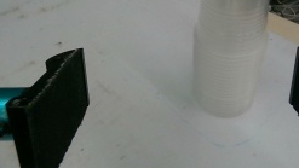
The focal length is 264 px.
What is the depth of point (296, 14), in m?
1.507
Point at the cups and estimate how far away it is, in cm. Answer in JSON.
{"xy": [234, 27], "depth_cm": 21.7}
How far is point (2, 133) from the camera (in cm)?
6.8
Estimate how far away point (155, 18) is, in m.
0.443
